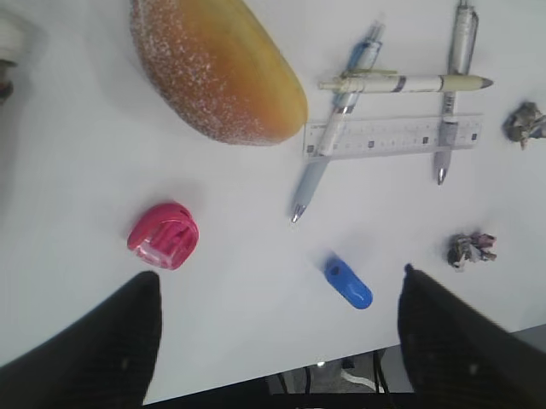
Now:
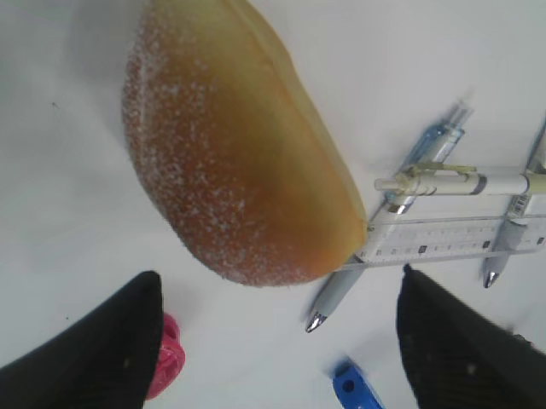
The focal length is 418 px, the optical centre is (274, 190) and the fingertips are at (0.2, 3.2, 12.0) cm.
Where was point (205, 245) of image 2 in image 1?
[190, 96]
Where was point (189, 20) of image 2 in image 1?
out of view
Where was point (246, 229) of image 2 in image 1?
[214, 84]
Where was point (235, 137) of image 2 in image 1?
[198, 20]
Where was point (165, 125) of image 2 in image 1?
[155, 19]
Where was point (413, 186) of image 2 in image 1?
[346, 84]
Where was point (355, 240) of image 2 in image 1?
[297, 107]
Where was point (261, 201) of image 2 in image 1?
[220, 64]
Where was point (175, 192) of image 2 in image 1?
[167, 62]
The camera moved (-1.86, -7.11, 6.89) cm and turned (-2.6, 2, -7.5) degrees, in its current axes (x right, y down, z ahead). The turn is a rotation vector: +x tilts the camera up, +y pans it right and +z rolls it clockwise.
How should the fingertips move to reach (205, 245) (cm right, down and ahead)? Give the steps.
Same point in image 1: (190, 96)
Lens distortion: small
With the camera's turn undone = (190, 96) rotated by (2.6, -2, 7.5) degrees = (188, 64)
Shift in y = 64 − 245 = -181 px
Pixels from centre = 64 − 190 = -126 px
Depth = (focal length × move down − pixels from centre × move ahead) ÷ shift = (418 × (-7.11) − (-126) × 6.89) ÷ (-181) = (-2971.98 − (-868.14)) ÷ (-181) = -2103.84 ÷ (-181) = 11.6 cm
Right of the camera = (x − centre x) × depth ÷ focal length = (205 − 274) × 11.6 ÷ 418 = -1.9 cm
Down from the camera = (y − centre y) × depth ÷ focal length = (245 − 190) × 11.6 ÷ 418 = 1.5 cm
From the fingertips = (right, down, depth) − fingertips = (-1.9, 1.5, 11.6) − (0.2, 3.2, 12.0) = (-2.1, -1.7, -0.4) cm
Is that point where the fingertips would close? maybe
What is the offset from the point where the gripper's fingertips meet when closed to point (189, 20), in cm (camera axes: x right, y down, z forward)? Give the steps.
Same point in image 1: out of view, so can't triangulate
Depth by eye ≈ 10.6 cm
Right of the camera = (x − centre x) × depth ÷ focal length = (189 − 274) × 10.6 ÷ 418 = -2.2 cm
Down from the camera = (y − centre y) × depth ÷ focal length = (20 − 190) × 10.6 ÷ 418 = -4.3 cm
From the fingertips = (right, down, depth) − fingertips = (-2.2, -4.3, 10.6) − (0.2, 3.2, 12.0) = (-2.4, -7.5, -1.4) cm
Is that point where the fingertips would close? no
